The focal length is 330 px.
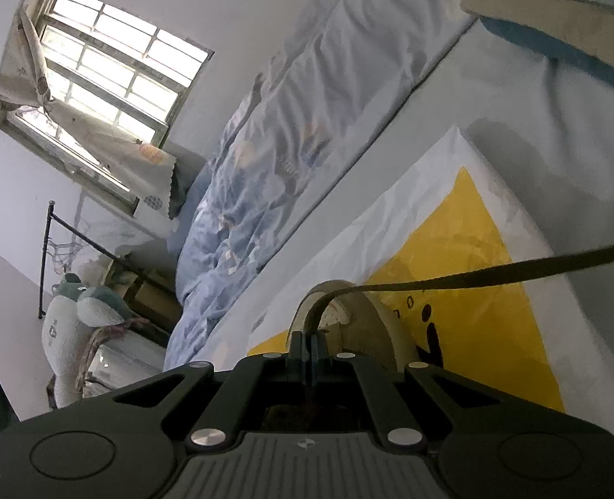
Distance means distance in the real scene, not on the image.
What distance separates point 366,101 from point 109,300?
4.080 feet

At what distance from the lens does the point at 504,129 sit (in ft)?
0.778

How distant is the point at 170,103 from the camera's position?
1.388 m

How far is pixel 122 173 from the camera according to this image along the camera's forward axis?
1.334 metres

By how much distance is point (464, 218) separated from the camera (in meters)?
0.195

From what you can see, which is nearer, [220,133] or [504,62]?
[504,62]

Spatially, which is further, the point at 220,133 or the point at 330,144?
the point at 220,133

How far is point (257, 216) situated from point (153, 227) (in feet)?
3.456

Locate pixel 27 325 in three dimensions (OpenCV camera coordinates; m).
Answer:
(-1.993, 0.521, 1.711)

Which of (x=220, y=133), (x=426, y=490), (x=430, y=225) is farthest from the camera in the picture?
(x=220, y=133)

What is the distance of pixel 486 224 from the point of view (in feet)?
0.546

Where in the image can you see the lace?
(475, 279)

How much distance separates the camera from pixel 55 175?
147.3cm

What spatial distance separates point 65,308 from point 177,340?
0.720 meters

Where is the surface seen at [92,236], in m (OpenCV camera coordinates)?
(-1.265, -0.085, 1.682)

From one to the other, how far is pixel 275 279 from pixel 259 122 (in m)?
0.504

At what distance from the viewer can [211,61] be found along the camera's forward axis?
1175mm

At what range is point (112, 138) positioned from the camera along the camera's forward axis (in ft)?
4.201
